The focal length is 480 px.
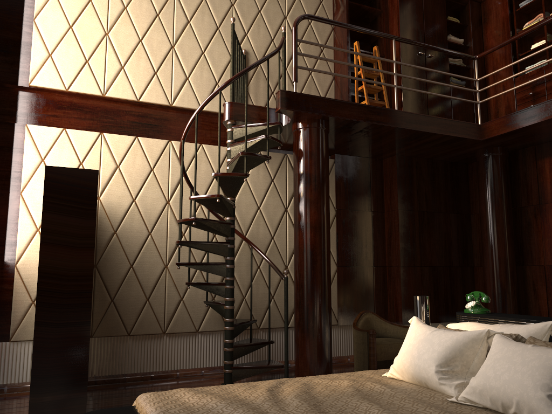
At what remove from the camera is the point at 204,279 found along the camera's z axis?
444 centimetres

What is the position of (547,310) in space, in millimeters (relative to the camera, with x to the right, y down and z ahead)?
(2649, 1013, 4667)

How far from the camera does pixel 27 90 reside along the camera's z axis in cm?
412

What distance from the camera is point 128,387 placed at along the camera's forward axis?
12.6ft

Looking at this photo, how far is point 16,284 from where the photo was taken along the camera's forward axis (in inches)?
150

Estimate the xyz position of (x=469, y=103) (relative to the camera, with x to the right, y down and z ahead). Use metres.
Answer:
(2.25, -1.20, 5.56)

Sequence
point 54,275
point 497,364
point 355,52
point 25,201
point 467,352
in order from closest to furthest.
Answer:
point 497,364 < point 467,352 < point 54,275 < point 25,201 < point 355,52

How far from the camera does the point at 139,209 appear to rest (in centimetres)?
429

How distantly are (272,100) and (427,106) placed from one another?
1.75 metres

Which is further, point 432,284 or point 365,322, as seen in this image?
point 432,284

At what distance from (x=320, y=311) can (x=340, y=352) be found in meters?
1.34

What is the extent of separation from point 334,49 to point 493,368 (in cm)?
310

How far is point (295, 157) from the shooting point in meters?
4.10

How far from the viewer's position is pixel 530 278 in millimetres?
4855

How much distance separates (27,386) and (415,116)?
397cm

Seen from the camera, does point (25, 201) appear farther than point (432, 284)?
No

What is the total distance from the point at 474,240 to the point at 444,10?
270 cm

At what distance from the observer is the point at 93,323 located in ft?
13.1

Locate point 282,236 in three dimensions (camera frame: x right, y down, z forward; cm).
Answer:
(6, 30, 484)

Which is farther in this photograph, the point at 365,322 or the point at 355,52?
the point at 365,322

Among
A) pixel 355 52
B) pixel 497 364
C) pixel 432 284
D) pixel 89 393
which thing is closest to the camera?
pixel 497 364

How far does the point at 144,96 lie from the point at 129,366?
2.41 meters

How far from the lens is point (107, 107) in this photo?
4378 mm
